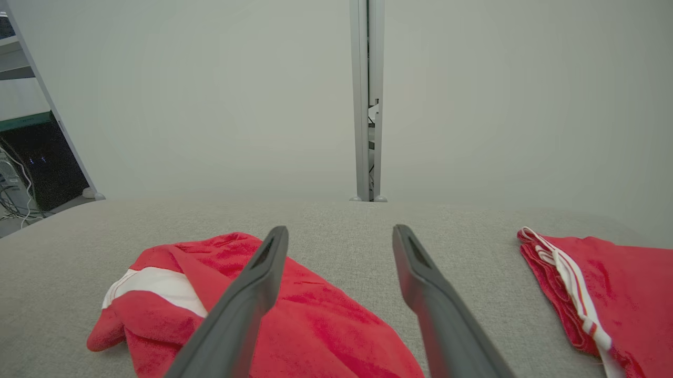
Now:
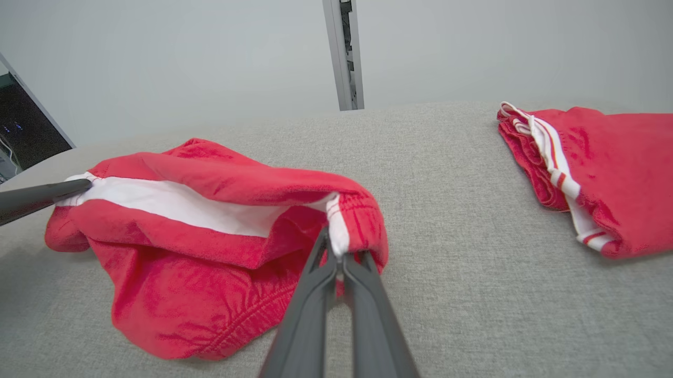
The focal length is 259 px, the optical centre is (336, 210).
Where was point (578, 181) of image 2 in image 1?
[607, 332]
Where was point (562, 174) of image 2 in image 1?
[594, 324]
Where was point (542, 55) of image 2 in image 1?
[546, 164]
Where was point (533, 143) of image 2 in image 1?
[559, 277]
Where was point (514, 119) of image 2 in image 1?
[536, 246]
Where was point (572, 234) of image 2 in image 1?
out of view
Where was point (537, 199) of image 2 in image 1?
[567, 339]
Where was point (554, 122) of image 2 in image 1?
[576, 255]
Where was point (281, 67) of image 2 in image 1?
[308, 149]
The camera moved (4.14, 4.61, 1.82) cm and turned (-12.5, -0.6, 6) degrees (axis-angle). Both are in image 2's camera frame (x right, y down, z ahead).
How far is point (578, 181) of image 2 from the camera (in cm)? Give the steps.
In image 1: (607, 332)
Lens distortion: too large to triangulate
Depth by eye ≈ 17.0 cm
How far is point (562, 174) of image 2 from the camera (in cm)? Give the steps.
In image 1: (594, 324)
Lens distortion: too large to triangulate
Depth by eye ≈ 16.8 cm
